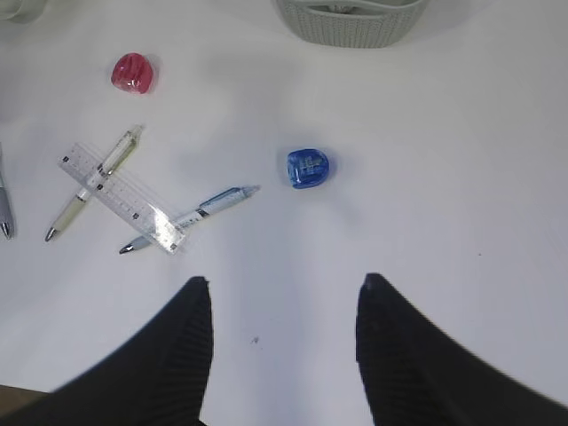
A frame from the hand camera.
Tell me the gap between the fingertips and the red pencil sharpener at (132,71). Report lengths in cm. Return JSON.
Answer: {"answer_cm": 40.6}
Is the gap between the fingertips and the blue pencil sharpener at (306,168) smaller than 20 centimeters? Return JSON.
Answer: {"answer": false}
